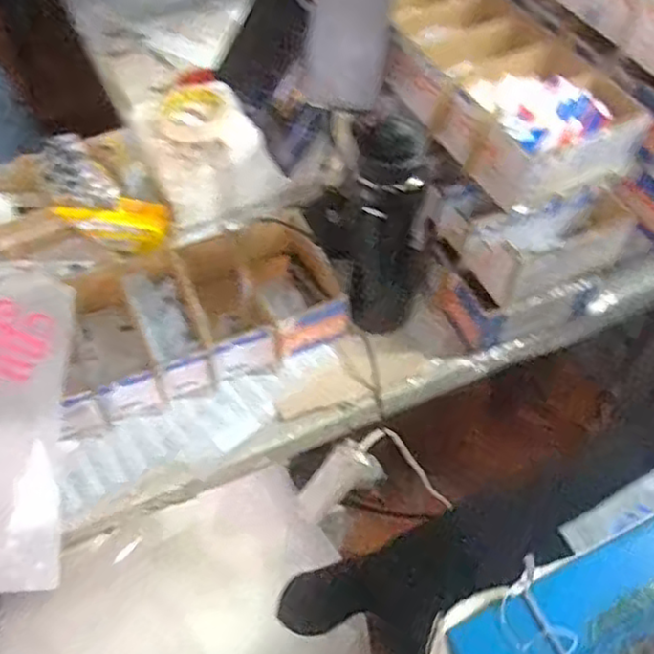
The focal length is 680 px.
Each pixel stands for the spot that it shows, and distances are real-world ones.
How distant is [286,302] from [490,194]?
11.02 inches

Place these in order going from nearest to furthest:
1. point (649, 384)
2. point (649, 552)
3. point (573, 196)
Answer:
1. point (649, 552)
2. point (573, 196)
3. point (649, 384)

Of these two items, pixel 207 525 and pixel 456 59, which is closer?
pixel 456 59

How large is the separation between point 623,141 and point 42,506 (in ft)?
2.31

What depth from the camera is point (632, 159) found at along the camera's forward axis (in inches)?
29.14

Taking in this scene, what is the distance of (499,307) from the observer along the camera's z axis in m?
0.75

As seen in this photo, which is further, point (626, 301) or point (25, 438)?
point (626, 301)

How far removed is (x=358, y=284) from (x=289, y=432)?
0.641 ft

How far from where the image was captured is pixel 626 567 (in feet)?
1.34

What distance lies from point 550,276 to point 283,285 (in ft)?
1.05

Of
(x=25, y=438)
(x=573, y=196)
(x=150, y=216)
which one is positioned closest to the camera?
(x=25, y=438)

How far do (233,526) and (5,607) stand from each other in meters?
0.34

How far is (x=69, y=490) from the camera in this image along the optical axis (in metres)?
0.70

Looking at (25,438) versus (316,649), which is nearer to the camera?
(25,438)

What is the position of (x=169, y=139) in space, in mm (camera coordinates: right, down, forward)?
(-200, -239, 868)

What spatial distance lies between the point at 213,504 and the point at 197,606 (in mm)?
153

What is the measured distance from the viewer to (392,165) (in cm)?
65.4

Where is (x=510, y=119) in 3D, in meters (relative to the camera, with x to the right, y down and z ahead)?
(0.188, -0.212, 0.700)

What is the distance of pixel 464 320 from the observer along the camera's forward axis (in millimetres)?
835

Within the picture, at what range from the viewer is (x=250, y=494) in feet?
3.59

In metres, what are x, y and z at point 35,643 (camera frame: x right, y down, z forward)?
(-0.424, 0.460, 0.995)

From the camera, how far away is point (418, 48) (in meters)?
0.78

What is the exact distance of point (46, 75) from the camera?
1.83 metres
